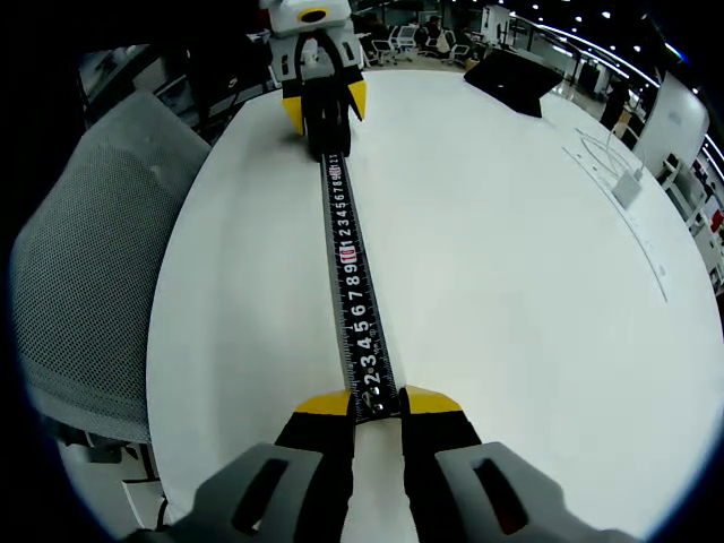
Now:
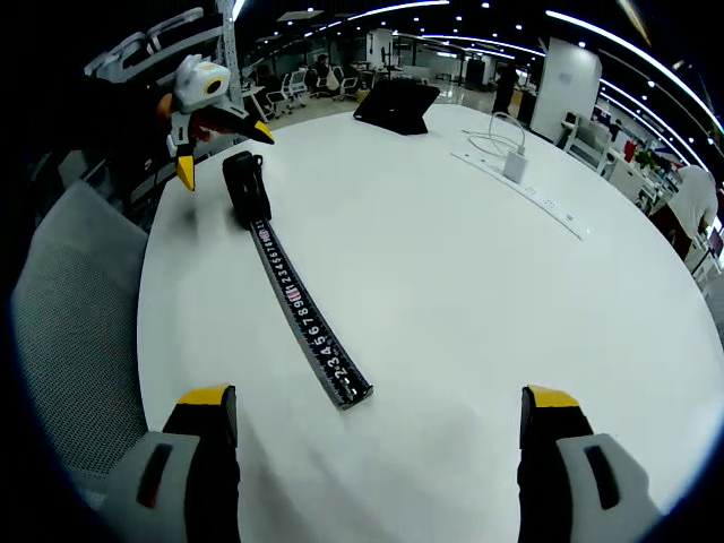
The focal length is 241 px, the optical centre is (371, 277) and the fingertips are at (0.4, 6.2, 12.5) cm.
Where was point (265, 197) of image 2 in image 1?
[346, 128]
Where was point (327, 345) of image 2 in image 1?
[368, 334]
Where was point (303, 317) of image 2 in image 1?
[351, 288]
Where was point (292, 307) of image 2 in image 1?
[341, 270]
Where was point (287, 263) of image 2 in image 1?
[353, 211]
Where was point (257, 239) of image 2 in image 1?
[325, 174]
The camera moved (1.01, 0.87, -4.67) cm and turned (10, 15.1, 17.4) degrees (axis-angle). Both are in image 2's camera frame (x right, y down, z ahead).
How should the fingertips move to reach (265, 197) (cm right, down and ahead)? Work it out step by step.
Same point in image 1: (346, 128)
Lens distortion: too large to triangulate
Estimated depth ≈ 25.7 cm
Right of the camera ≈ -12.7 cm
Down from the camera ≈ -9.6 cm
Offset = (right, down, depth) - fingertips = (-12.7, -9.6, 25.7) - (0.4, 6.2, 12.5) = (-13.1, -15.8, 13.2) cm
Between the fingers? no
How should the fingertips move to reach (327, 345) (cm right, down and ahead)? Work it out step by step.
Same point in image 1: (368, 334)
Lens distortion: small
With the camera's turn undone = (368, 334) rotated by (-10, -15.1, -17.4) degrees = (327, 391)
Parallax in y = 391 - 345 = 46 px
Pixels from centre = 391 - 277 = 114 px
Depth = (focal length · move down - pixels from centre · move ahead) / parallax = (241 · 0.87 - 114 · (-4.67)) / 46 = (209.67 - (-532.38)) / 46 = 742.05 / 46 = 16.1 cm
Right of the camera ≈ -3.1 cm
Down from the camera ≈ 4.7 cm
Offset = (right, down, depth) - fingertips = (-3.1, 4.7, 16.1) - (0.4, 6.2, 12.5) = (-3.5, -1.5, 3.6) cm
Between the fingers? no
